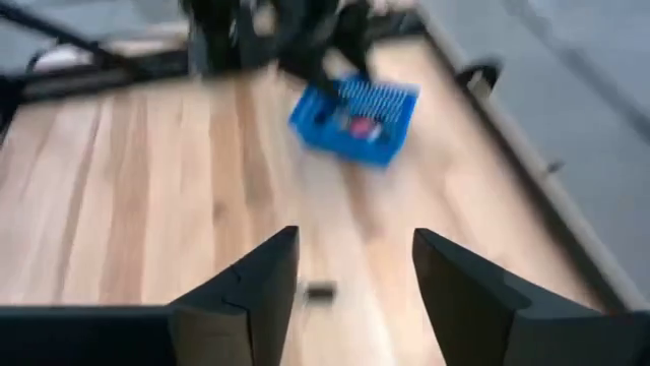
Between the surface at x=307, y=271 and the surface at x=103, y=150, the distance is thirty-seven centimetres.
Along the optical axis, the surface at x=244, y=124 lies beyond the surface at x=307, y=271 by thirteen centimetres.
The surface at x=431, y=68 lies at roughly fifty-seven centimetres from the camera.
